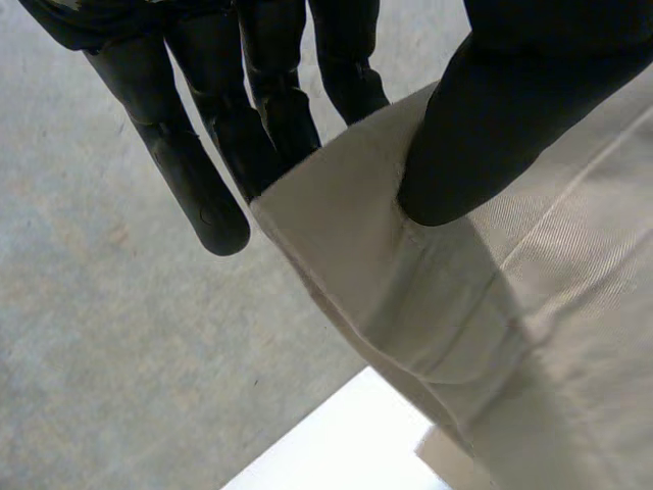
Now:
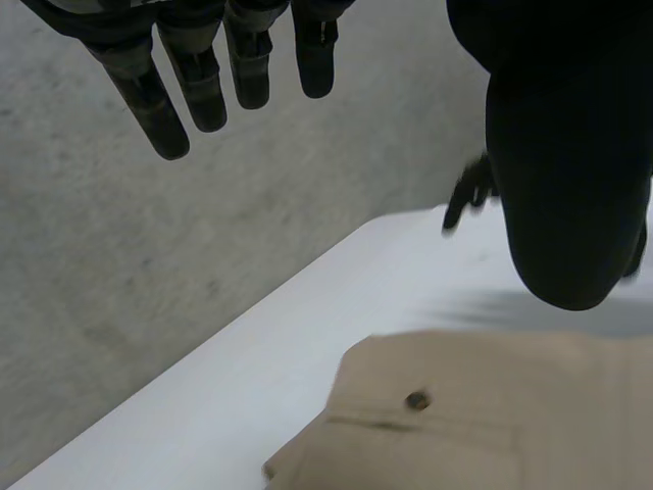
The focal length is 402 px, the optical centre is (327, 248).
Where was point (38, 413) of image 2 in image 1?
[329, 355]
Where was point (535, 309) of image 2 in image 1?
out of view
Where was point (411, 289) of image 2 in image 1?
out of view
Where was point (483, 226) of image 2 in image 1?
out of view
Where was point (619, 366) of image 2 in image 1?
out of view
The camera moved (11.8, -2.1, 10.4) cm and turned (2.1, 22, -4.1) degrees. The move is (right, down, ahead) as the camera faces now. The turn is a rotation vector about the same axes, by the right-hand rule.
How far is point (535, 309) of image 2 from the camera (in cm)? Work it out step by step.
Match in image 1: out of view, so can't triangulate
Depth by eye ≈ 40.4 cm
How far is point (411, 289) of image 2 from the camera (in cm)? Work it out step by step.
Match in image 1: out of view, so can't triangulate
Depth by eye ≈ 55.0 cm
